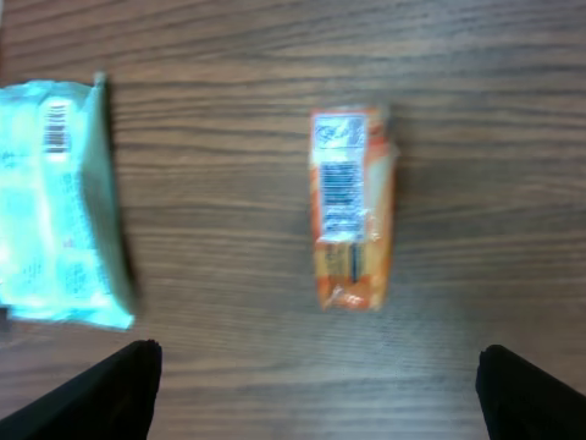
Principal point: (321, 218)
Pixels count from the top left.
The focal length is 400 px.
**Question:** Along the camera's axes (x right, y down, z forward), how many inches is the orange tissue pack from the gripper's fingertips in x, in y, and in z? Make each value positive if it lies on that axis's positive side of the fingertips.
**Answer:** (0.4, -2.2, 1.5)

**Question:** Give the vector from the gripper fingertips to the teal packet in inches, in the camera frame with x right, y down, z forward.
**Answer:** (-5.6, -2.3, 4.1)

